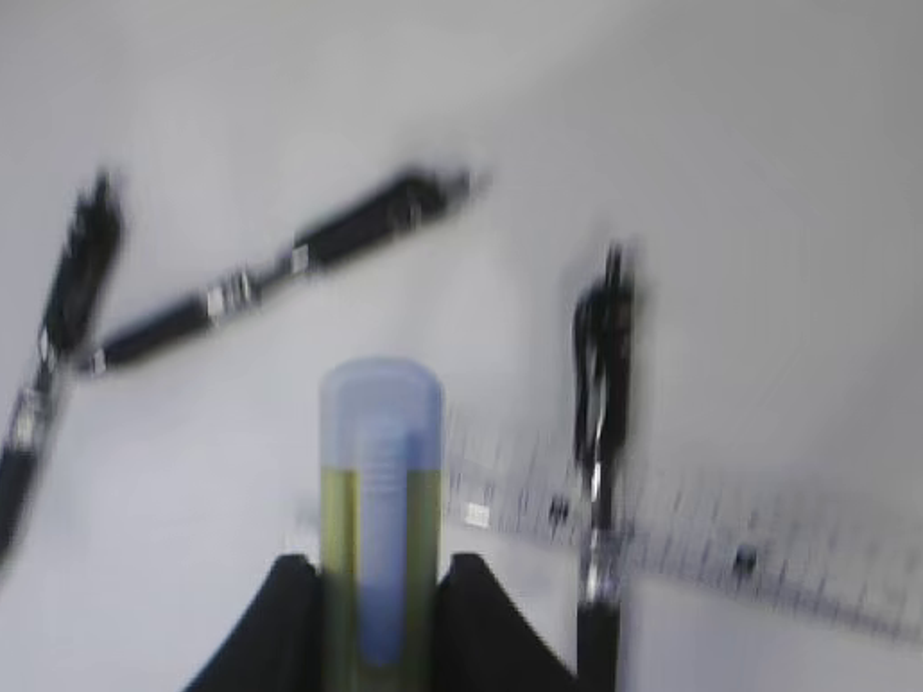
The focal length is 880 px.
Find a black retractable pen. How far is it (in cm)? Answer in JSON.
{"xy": [416, 198], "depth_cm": 26.1}
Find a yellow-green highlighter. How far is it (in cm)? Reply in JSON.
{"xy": [380, 438], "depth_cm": 10.7}
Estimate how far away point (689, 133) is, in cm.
24.3
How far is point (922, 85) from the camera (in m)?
0.224
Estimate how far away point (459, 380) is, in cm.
26.7
